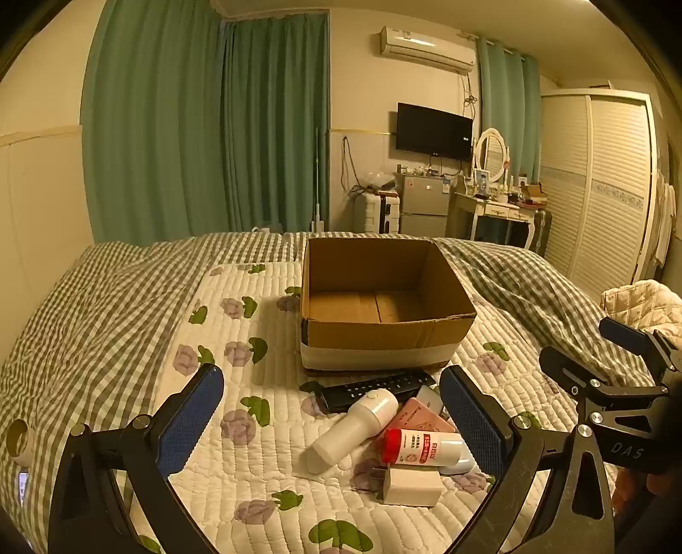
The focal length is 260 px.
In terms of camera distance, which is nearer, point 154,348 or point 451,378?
point 451,378

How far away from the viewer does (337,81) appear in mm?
1691

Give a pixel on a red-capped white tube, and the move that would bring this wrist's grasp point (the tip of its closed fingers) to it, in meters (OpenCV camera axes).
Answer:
(423, 446), offset (0.085, 0.106, 0.069)

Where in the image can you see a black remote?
[369, 385]

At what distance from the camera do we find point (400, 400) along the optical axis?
0.292 m

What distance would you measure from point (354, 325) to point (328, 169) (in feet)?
6.859

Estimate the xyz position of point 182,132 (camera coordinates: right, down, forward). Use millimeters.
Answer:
(-906, -974, 1195)

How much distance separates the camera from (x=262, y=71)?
162.5 centimetres

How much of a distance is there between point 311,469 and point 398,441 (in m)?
0.092

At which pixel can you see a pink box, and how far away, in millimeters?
[423,420], 239 millimeters

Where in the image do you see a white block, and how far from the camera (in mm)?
(412, 489), 173 mm

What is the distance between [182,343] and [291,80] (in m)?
2.336

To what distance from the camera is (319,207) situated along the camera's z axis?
7.363ft

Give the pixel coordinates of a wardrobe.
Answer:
[597,184]

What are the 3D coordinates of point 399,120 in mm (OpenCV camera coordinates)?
(567, -1420, 1780)

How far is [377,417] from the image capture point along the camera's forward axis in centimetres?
23.9

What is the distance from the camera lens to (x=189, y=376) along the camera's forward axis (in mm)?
265

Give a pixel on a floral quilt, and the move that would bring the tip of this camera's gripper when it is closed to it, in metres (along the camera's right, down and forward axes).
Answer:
(239, 482), offset (-0.090, 0.154, 0.068)

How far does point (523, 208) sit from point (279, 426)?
2.447 meters

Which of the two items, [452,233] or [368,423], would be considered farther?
[452,233]

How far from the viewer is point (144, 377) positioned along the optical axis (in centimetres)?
22.8

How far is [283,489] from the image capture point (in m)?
0.200

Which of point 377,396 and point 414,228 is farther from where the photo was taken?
point 414,228
